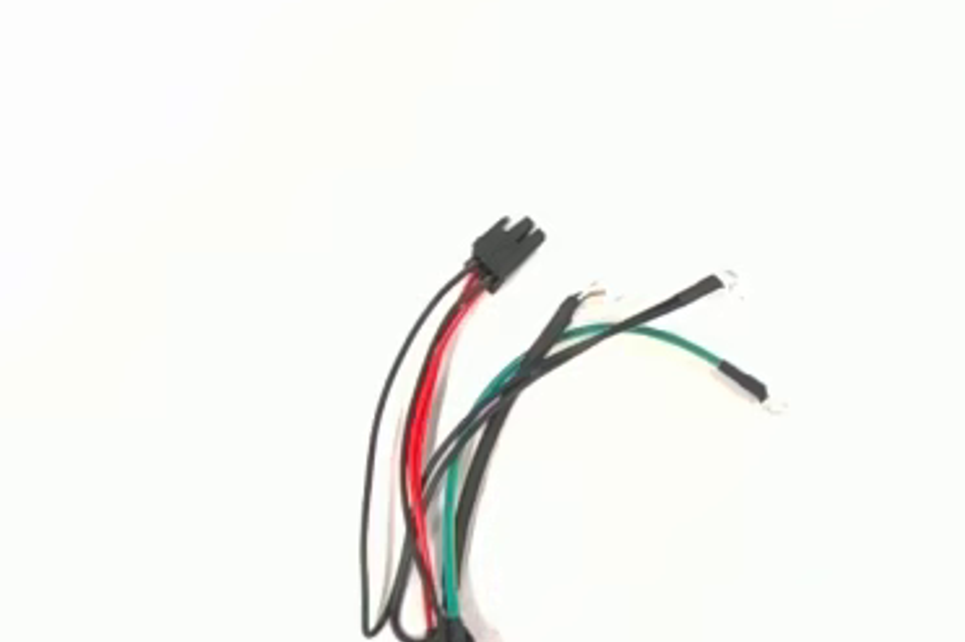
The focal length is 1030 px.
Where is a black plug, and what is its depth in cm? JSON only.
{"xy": [505, 248], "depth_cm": 33.4}
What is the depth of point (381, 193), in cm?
33.6
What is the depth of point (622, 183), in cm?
34.9
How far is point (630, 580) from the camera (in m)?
0.326
